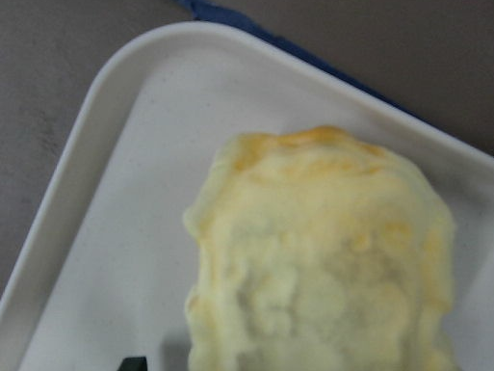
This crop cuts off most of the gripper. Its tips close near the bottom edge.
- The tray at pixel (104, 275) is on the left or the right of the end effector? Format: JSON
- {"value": "left"}
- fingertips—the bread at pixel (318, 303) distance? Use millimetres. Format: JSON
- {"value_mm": 68}
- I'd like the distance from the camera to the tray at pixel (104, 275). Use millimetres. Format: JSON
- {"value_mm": 146}
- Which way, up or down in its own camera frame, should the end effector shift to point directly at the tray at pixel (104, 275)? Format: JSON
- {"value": "up"}
